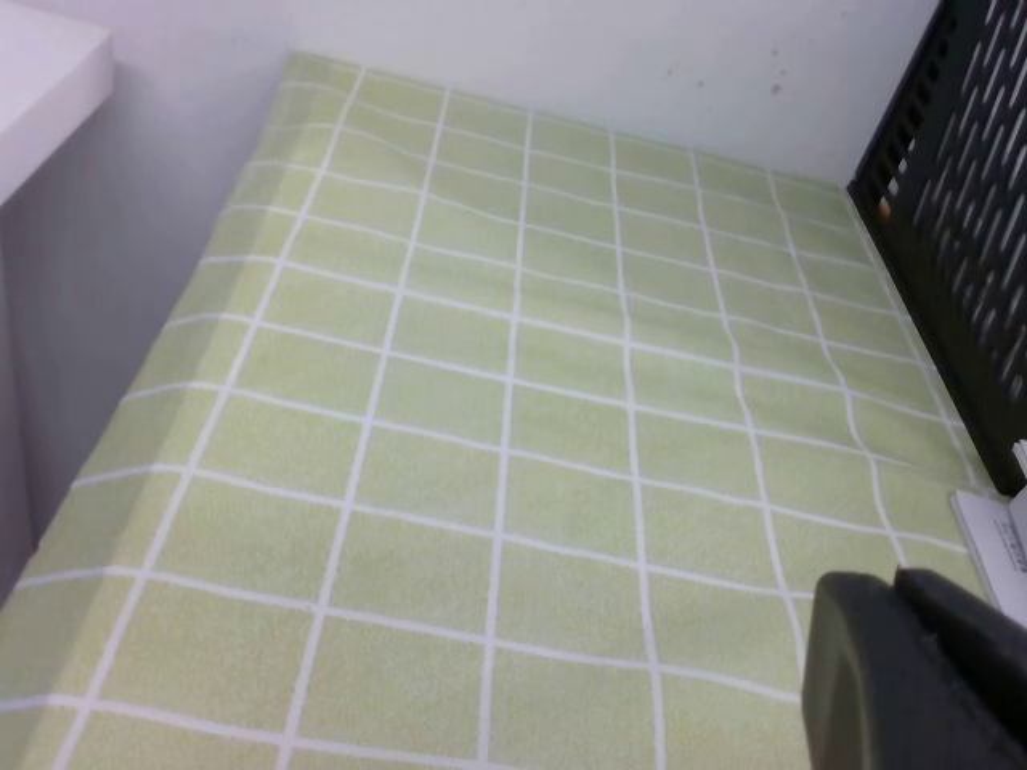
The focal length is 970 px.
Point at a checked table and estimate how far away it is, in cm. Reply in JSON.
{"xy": [482, 401], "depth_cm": 36.5}
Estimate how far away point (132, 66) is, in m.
0.55
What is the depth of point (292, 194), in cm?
44.3
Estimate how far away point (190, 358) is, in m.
0.35
